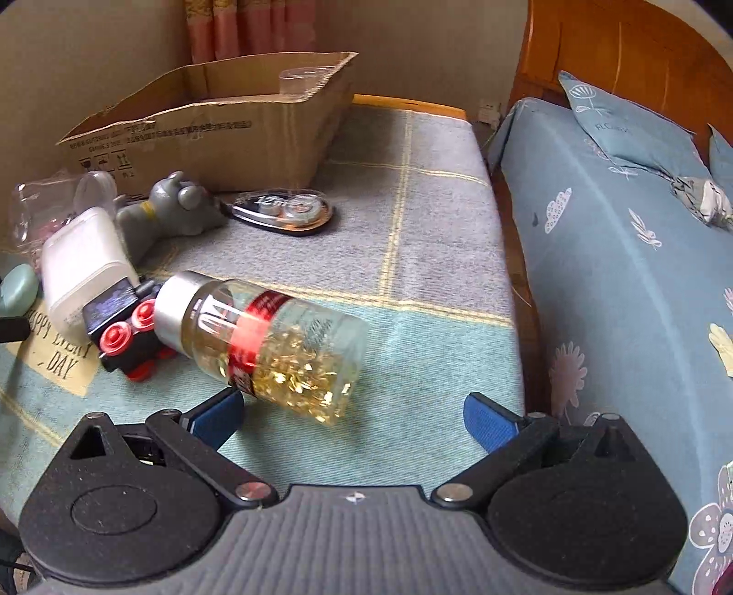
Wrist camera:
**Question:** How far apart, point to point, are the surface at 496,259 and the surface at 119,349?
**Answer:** 8.9 inches.

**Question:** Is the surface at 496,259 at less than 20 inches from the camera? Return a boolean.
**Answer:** True

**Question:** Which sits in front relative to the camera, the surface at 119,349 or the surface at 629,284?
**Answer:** The surface at 119,349.

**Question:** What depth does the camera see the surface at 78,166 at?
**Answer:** 8.5 inches.

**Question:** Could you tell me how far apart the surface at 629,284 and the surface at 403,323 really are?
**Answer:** 18.3 inches.

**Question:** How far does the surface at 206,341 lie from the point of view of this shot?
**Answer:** 4.9 inches.

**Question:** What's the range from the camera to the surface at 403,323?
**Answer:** 7.0 inches.

